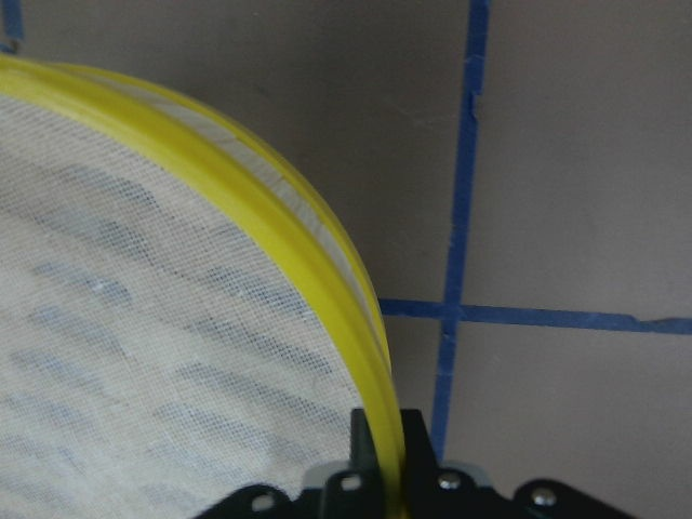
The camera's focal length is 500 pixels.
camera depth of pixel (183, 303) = 15.7 cm
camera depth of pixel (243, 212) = 11.2 cm
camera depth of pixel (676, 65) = 25.1 cm
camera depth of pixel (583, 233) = 27.4 cm
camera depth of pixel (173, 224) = 14.8 cm
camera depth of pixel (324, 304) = 11.6 cm
